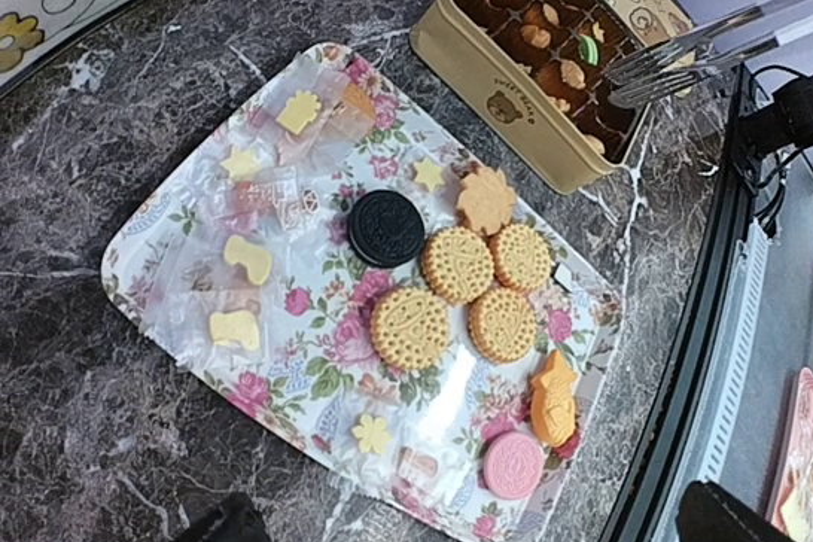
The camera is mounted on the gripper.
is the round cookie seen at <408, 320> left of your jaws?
yes

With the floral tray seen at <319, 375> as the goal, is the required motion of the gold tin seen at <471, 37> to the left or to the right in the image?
left

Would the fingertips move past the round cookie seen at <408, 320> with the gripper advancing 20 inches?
yes

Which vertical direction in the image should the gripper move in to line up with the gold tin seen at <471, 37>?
up

